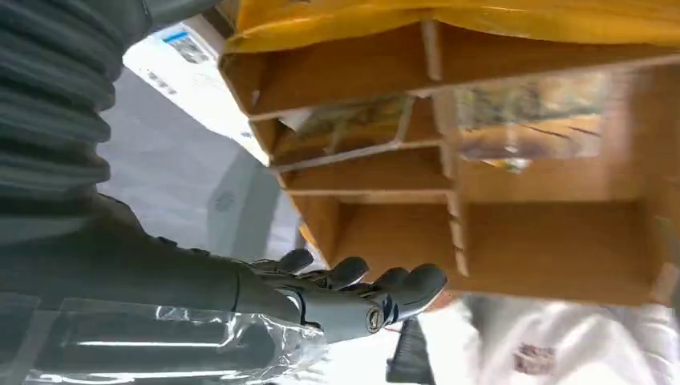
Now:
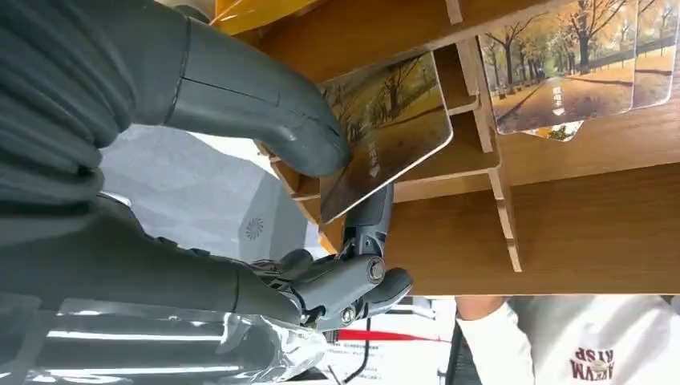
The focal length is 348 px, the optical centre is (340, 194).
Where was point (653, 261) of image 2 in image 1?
[565, 277]
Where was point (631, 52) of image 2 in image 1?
[569, 114]
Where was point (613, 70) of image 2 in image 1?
[555, 124]
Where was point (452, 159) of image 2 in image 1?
[421, 179]
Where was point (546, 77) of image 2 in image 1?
[505, 121]
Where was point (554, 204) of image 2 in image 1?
[499, 223]
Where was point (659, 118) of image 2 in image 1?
[585, 166]
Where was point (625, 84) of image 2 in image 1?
[563, 137]
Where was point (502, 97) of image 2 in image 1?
[469, 131]
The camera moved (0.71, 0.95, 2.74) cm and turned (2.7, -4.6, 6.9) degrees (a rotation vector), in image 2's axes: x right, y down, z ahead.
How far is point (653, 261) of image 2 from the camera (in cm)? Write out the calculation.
In image 1: (565, 277)
Lens distortion: small
Corrected for the turn = (565, 277) rotated by (-2.7, 4.6, -6.9) degrees = (620, 269)
Disparity in x = 620 - 653 = -33 px
Pixels from centre = 620 - 340 = 280 px
Depth = (focal length * move right - pixels from centre * move ahead) / disparity = (348 * 0.71 - 280 * 2.74) / (-33) = (247.08 - 767.2) / (-33) = -520.12 / (-33) = 15.8 cm
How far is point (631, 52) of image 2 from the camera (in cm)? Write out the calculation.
In image 1: (569, 114)
Lens distortion: small
Corrected for the turn = (569, 114) rotated by (-2.7, 4.6, -6.9) degrees = (597, 97)
Disparity in y = 97 - 52 = 45 px
Pixels from centre = 97 - 194 = -97 px
Depth = (focal length * move down - pixels from centre * move ahead) / disparity = (348 * 0.95 - (-97) * 2.74) / 45 = (330.6 - (-265.78)) / 45 = 596.38 / 45 = 13.3 cm
